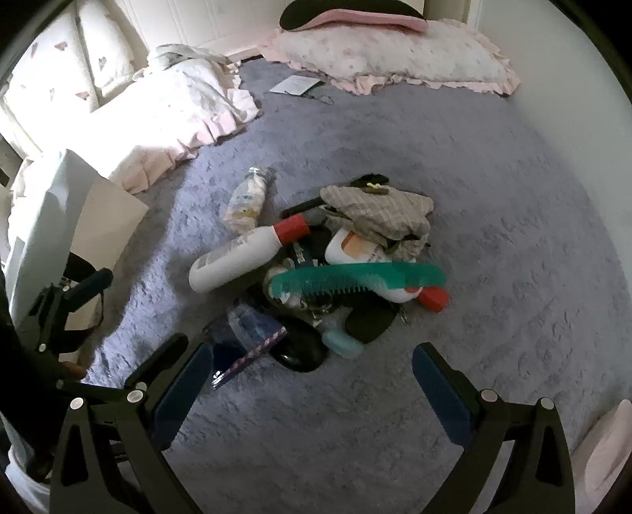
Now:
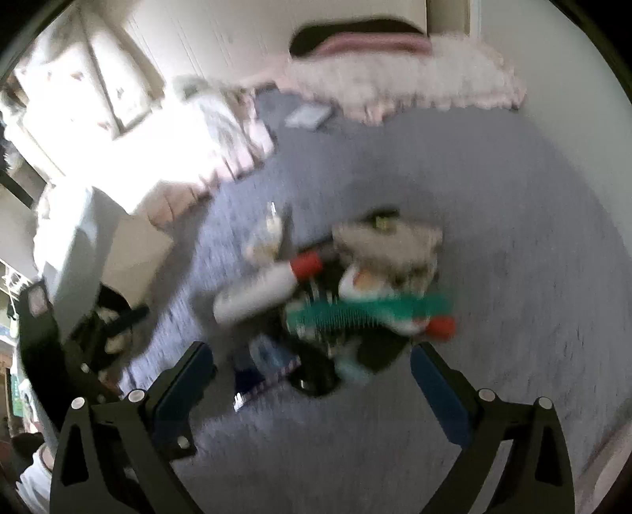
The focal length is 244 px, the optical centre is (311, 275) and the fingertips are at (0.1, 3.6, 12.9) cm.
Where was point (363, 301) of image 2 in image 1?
[352, 266]
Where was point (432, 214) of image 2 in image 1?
[422, 186]
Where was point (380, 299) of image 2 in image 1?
[370, 264]
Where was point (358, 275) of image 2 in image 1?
[346, 239]
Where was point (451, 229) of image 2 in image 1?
[442, 202]
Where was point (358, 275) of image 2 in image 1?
[347, 239]
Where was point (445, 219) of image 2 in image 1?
[435, 191]
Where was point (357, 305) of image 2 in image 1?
[345, 270]
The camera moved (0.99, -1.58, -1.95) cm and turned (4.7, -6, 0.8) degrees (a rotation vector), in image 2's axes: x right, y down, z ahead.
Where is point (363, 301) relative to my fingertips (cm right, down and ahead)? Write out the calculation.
Match in image 1: (352, 266)
Lens distortion: small
Without the rotation = (352, 266) rotated by (-4.7, 6, -0.8) degrees = (379, 285)
Disparity in x = 379 - 363 = 16 px
Pixels from centre = 379 - 311 = 68 px
Depth = (focal length × move right - pixels from centre × move ahead) / disparity = (244 × 0.99 - 68 × (-1.95)) / 16 = (241.56 - (-132.6)) / 16 = 374.16 / 16 = 23.4 cm
Right of the camera = (x - centre x) × depth / focal length = (363 - 311) × 23.4 / 244 = 5.0 cm
Down from the camera = (y - centre y) × depth / focal length = (301 - 275) × 23.4 / 244 = 2.5 cm
From the fingertips = (right, down, depth) - fingertips = (5.0, 2.5, 23.4) - (0.1, 3.6, 12.9) = (4.9, -1.1, 10.5) cm
Between the fingers? no
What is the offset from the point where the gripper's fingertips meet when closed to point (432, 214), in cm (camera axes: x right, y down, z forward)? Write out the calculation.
Match in image 1: (422, 186)
Lens distortion: large, but it has little effect on this depth
Without the rotation = (422, 186) rotated by (-4.7, 6, -0.8) degrees = (450, 202)
Disparity in x = 450 - 432 = 18 px
Pixels from centre = 450 - 311 = 139 px
Depth = (focal length × move right - pixels from centre × move ahead) / disparity = (244 × 0.99 - 139 × (-1.95)) / 18 = (241.56 - (-271.05)) / 18 = 512.61 / 18 = 28.5 cm
Right of the camera ≈ 15.8 cm
Down from the camera ≈ -7.9 cm
From the fingertips = (right, down, depth) - fingertips = (15.8, -7.9, 28.5) - (0.1, 3.6, 12.9) = (15.7, -11.5, 15.6) cm
Between the fingers? no
